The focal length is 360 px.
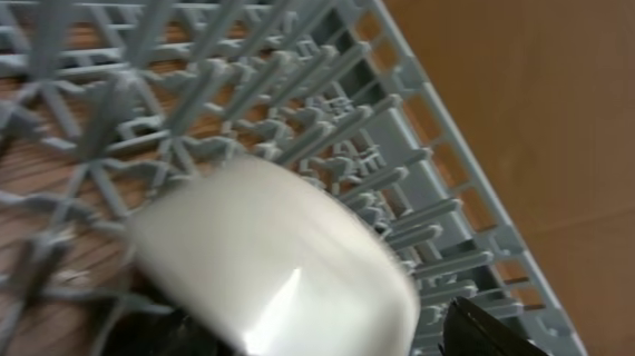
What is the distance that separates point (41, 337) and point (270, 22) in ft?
0.802

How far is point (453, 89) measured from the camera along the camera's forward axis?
18.70 inches

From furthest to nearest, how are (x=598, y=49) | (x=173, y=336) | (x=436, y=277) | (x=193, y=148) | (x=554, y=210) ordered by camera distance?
1. (x=554, y=210)
2. (x=598, y=49)
3. (x=436, y=277)
4. (x=193, y=148)
5. (x=173, y=336)

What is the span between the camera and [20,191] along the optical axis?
18.6cm

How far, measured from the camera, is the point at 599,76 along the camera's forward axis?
38.3cm

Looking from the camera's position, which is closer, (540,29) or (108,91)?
(108,91)

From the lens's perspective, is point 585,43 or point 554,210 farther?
point 554,210

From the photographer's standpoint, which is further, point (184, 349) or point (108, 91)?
point (108, 91)

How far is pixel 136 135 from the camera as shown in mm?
236

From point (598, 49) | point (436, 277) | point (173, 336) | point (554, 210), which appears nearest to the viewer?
point (173, 336)

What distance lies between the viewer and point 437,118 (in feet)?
1.120

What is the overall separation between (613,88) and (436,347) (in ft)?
1.101

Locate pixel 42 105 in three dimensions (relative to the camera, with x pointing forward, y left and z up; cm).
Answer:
(20.3, 15.1, 4.0)

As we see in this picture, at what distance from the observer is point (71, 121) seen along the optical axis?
207mm

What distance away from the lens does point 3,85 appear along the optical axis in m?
0.192

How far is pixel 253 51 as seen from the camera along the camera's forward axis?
1.014 feet

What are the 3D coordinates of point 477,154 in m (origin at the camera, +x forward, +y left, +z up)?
(0.485, -0.218, 0.033)

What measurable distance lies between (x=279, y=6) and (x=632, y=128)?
0.395 m

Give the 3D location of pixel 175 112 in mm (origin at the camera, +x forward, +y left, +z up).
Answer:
(233, 90, 41)

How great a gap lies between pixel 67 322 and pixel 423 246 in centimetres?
31.9

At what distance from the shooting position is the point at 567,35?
1.270ft

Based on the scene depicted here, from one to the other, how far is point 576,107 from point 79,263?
1.603 feet

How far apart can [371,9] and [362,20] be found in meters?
0.014
